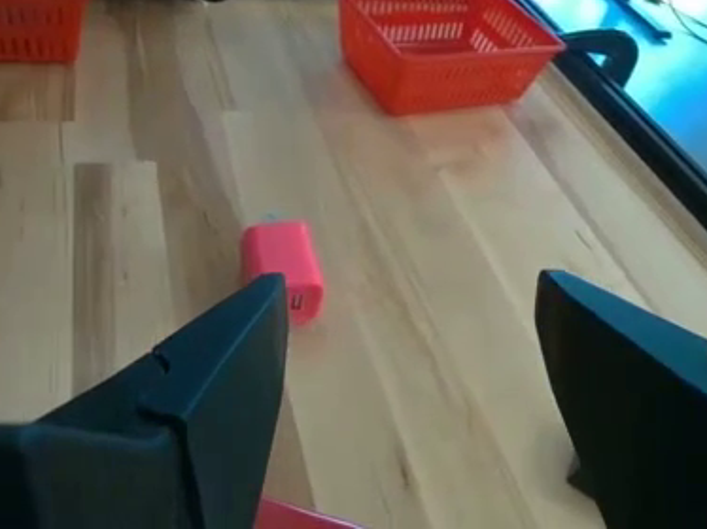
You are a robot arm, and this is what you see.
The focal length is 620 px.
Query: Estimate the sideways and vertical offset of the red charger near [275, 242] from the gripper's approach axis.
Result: To center the red charger near [275, 242] on the tool axis, the gripper moves 54 millimeters left and 72 millimeters down.
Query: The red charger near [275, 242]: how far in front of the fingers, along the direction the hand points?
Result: 170 millimeters in the pointing direction.
